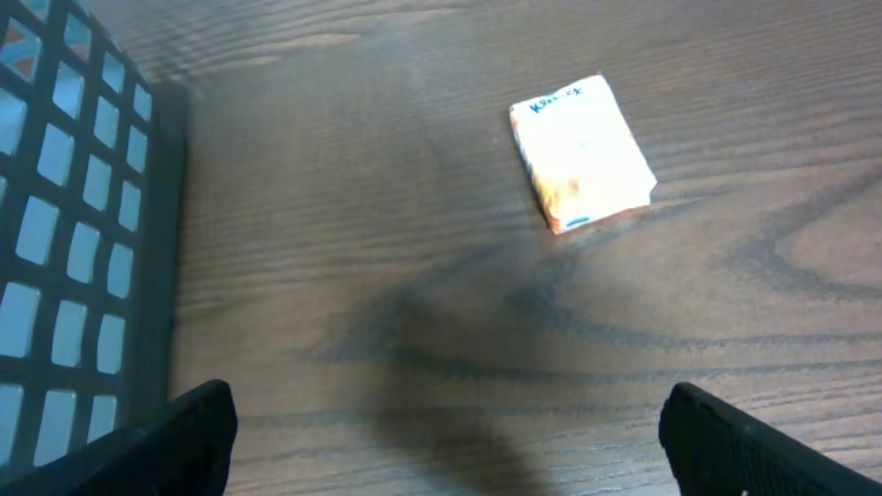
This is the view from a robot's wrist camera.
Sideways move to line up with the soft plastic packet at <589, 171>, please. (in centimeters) 7.3 centimeters right
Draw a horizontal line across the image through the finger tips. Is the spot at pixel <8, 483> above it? no
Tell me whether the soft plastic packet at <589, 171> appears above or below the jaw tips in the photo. above
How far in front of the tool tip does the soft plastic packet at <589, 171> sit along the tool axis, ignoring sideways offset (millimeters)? 149 millimeters
